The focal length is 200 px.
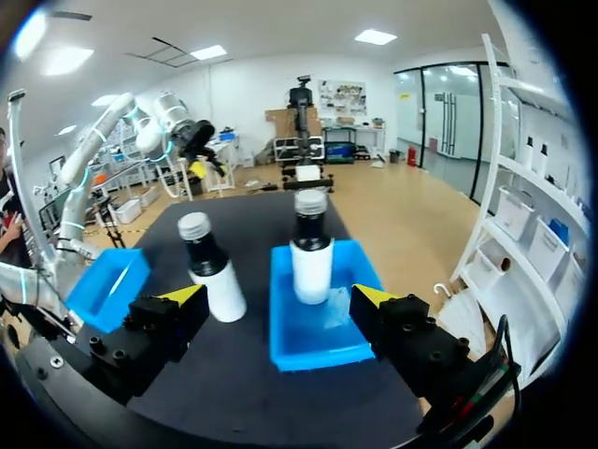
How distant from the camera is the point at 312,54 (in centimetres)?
313.7

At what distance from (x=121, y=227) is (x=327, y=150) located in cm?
396.5

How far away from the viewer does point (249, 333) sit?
28.7 centimetres

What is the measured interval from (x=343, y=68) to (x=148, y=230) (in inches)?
182.94

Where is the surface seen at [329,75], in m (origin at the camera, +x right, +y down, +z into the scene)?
(0.903, -3.112, 3.400)

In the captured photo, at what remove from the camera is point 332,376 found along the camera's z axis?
20.9cm

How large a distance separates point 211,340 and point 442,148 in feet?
13.896

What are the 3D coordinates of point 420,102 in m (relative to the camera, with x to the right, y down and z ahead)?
(2.803, -2.447, 2.913)

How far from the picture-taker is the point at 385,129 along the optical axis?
400.1 cm

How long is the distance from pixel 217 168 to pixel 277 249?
311 mm

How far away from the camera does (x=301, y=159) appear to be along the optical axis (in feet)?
8.586

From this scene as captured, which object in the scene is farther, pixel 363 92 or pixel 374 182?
pixel 363 92

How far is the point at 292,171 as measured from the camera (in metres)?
2.942

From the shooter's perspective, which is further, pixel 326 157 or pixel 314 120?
pixel 326 157

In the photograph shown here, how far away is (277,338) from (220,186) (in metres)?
2.931

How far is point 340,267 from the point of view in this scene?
0.396m

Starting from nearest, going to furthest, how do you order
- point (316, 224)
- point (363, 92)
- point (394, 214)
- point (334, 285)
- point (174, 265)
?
point (316, 224)
point (334, 285)
point (174, 265)
point (394, 214)
point (363, 92)

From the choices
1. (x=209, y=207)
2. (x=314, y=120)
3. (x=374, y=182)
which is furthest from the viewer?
(x=314, y=120)

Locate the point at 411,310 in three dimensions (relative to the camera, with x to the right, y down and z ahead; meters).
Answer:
(0.051, 0.038, 0.063)

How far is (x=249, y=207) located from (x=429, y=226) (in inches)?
77.65

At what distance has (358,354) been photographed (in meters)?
0.201

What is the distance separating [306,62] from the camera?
323.5cm

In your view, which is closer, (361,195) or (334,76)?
(361,195)
